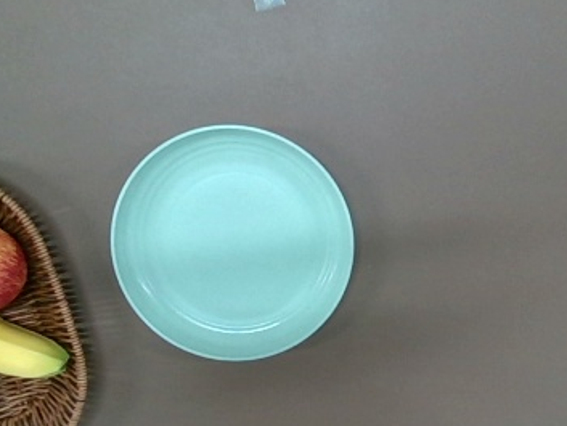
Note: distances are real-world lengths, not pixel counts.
**Question:** distance between point (270, 222) and point (550, 177)? No need to be exact.
**Answer:** 10 inches

**Question:** Compute the depth of point (270, 222) in camera coordinates. No need to be exact.
**Answer:** 21 inches

**Question:** Distance, point (95, 272) to point (429, 328)? No need to be exact.
**Answer:** 12 inches

**Question:** How far off is point (95, 272) from whoever took this picture? No need to be exact.
**Answer:** 22 inches

**Question:** camera to point (164, 153) distance pls
No need to be exact.
**Answer:** 20 inches

